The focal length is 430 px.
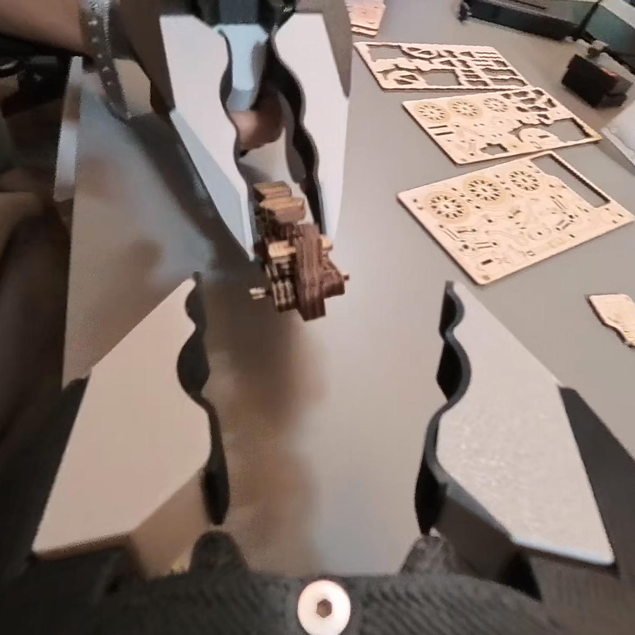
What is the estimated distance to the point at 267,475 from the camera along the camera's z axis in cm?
18.0

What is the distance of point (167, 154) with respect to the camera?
0.961 ft

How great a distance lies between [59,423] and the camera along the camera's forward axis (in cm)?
8.0

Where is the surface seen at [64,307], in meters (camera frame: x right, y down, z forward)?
(-0.133, -0.005, 0.227)

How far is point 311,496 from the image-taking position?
0.177m

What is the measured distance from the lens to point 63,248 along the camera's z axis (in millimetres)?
249

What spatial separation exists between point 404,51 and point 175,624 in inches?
19.80

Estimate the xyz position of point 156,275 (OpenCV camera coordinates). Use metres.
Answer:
(-0.087, -0.022, 0.233)

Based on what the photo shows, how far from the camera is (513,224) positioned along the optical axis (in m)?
0.294

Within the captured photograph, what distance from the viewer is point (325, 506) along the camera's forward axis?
0.176 meters

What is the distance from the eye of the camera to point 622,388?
22.8cm

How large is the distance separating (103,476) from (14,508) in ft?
0.041

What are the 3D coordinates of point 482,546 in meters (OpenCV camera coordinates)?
(0.026, 0.036, 0.066)

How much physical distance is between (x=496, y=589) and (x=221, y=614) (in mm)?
33

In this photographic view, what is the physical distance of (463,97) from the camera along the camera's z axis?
0.393 m
